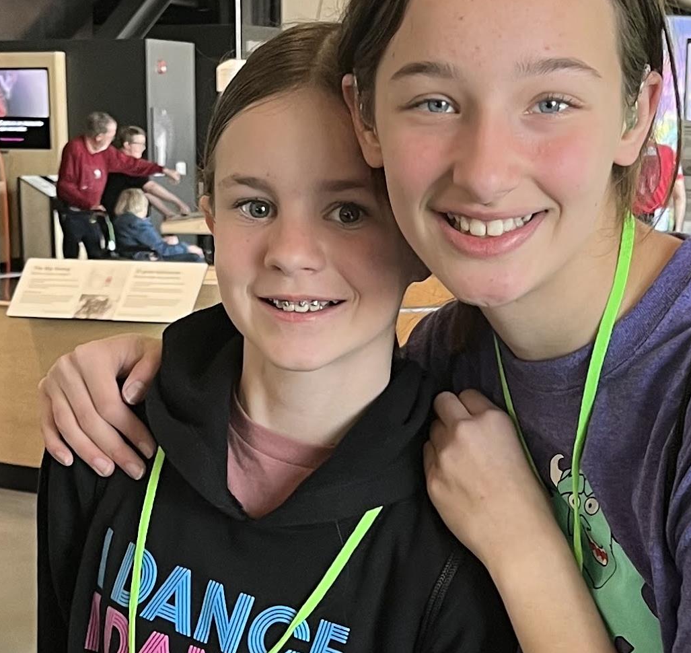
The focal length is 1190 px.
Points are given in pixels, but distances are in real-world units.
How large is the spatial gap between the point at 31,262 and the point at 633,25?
4.72 meters

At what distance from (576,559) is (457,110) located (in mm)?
457

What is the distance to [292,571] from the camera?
4.02 feet

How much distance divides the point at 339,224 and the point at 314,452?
27 cm

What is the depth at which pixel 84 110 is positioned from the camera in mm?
13957

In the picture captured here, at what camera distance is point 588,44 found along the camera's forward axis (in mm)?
1036

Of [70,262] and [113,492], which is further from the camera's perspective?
[70,262]

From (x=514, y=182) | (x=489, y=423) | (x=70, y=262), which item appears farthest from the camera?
(x=70, y=262)

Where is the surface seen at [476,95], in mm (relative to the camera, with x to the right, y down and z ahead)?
(112, -198, 1013)

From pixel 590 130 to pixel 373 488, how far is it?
0.42 m

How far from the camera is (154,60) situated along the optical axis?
45.1ft

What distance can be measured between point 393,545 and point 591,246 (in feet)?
1.20

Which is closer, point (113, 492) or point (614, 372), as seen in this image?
point (614, 372)

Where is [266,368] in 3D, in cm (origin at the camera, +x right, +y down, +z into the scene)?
(-9, 5, 132)

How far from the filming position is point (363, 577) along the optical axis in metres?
1.22

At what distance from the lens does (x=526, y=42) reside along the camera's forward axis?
1005 millimetres

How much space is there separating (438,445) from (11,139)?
1332cm

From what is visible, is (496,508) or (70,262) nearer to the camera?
(496,508)

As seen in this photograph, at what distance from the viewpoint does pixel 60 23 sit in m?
19.8

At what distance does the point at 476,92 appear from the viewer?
101 centimetres

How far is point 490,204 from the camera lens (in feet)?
3.32

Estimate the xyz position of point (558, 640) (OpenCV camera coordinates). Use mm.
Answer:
(196, 289, 1097)

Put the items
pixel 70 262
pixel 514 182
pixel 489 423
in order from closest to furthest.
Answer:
pixel 514 182 < pixel 489 423 < pixel 70 262
